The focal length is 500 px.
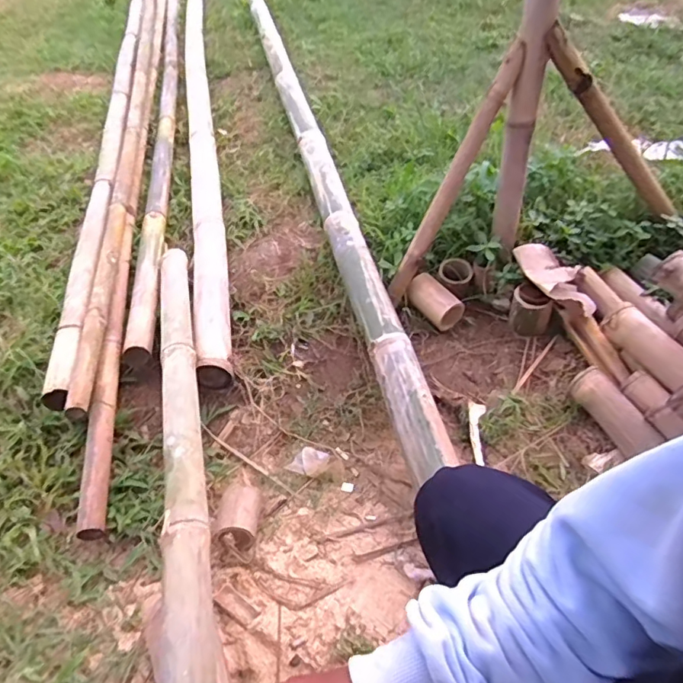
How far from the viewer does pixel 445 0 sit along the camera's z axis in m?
2.348

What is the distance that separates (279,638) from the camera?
28.51 inches

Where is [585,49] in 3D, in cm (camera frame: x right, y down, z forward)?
(85.3, -102.0, 177.9)

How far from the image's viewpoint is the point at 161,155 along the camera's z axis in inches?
63.26

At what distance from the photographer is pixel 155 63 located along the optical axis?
2121mm

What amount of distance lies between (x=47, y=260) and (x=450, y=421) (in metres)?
1.073

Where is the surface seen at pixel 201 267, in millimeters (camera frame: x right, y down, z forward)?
(-338, -179, 1230)

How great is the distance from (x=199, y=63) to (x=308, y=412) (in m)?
1.830

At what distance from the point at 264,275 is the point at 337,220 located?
0.221 metres

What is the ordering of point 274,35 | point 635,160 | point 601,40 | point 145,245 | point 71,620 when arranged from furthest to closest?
point 274,35 > point 601,40 > point 145,245 > point 635,160 > point 71,620

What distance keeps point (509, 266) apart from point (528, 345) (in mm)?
175

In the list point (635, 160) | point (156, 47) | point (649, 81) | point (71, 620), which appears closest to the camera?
point (71, 620)

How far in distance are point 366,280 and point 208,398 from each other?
0.410m

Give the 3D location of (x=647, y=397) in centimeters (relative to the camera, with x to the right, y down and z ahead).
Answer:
(53.4, 9.8, 87.0)

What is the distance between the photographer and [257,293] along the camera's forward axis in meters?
1.211

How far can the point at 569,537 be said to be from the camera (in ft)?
1.137

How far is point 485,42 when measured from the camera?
1951 millimetres

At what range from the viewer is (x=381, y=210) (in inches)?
48.59

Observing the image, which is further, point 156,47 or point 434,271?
point 156,47

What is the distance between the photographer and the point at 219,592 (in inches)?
30.46

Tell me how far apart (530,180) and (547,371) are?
489 mm

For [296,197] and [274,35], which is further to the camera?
[274,35]

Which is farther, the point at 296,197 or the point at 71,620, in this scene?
the point at 296,197
